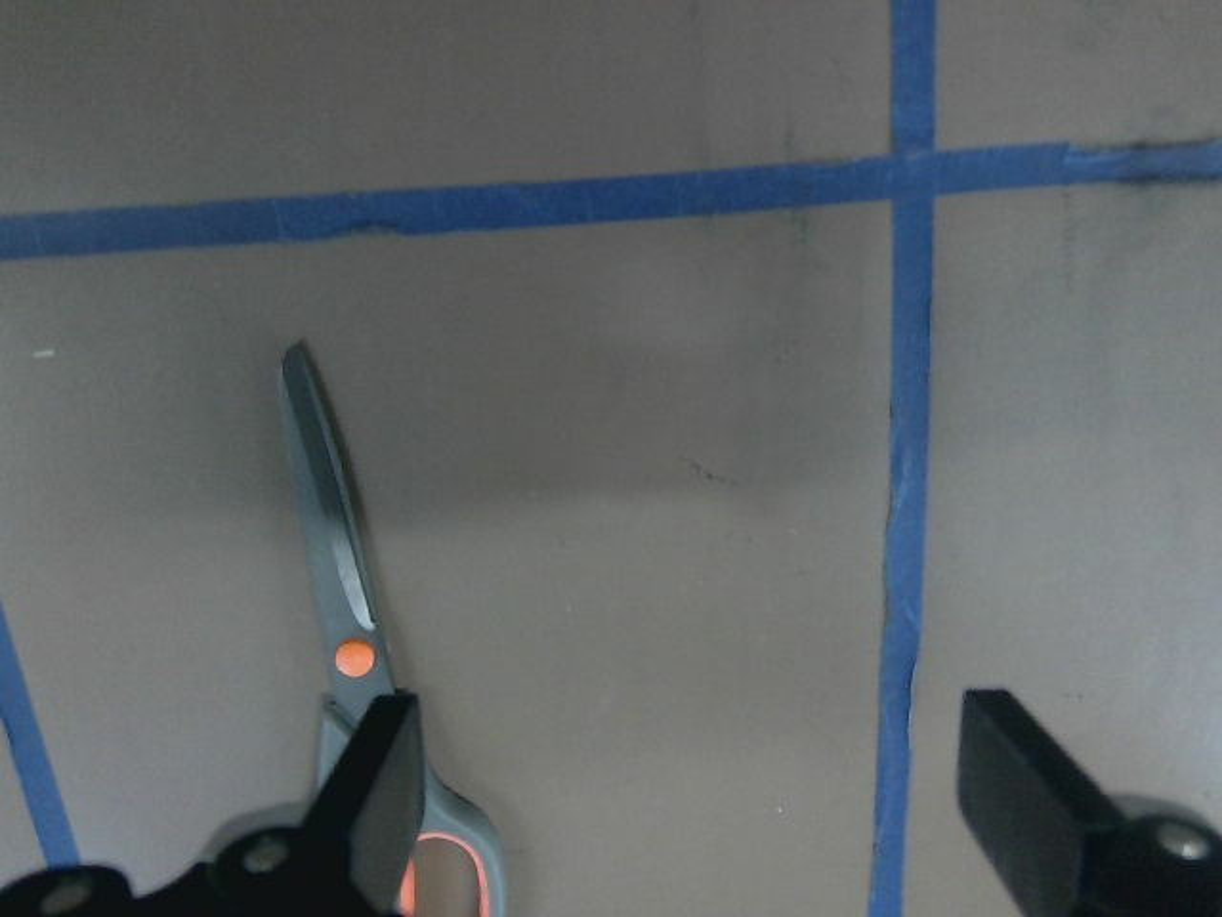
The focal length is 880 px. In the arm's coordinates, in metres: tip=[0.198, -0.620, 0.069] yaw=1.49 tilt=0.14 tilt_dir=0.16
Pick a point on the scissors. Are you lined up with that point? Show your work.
Scissors: at (358, 667)
Where the gripper would land: (653, 609)
Gap right in the image ≈ -0.076 m
Gap up in the image ≈ -0.012 m
Image right, in the arm's axes = (cos(yaw), sin(yaw)) = (cos(1.49), sin(1.49)) = (0.081, 0.997)
Image up, in the arm's axes = (-sin(yaw), cos(yaw)) = (-0.997, 0.081)
Move = gap right × image right + gap up × image up = -0.076 × (0.081, 0.997) + (-0.012) × (-0.997, 0.081) = (0.006, -0.077) m
New position = tip + move = (0.198, -0.620) + (0.006, -0.077) = (0.204, -0.697) m
Distance to move = √(0.006² + (-0.077)²) = 0.077 m
Lined up (within 0.02 m)? 0.077 ≥ 0.02, so no
